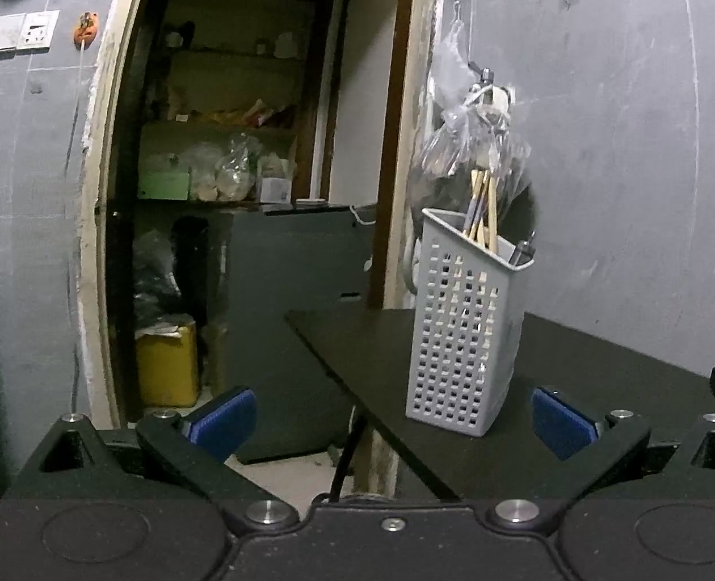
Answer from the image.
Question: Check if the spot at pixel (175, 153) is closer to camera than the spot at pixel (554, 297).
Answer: Nope

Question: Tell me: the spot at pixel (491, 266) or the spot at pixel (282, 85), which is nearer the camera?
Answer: Weighing the spot at pixel (491, 266) against the spot at pixel (282, 85) for camera distance, the nearer is the spot at pixel (491, 266).

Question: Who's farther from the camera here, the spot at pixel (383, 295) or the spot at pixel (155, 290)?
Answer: Ranking the spot at pixel (383, 295) and the spot at pixel (155, 290) by depth, the farther comes out as the spot at pixel (155, 290).

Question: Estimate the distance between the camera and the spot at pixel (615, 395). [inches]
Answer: The spot at pixel (615, 395) is at a depth of 15.8 in.

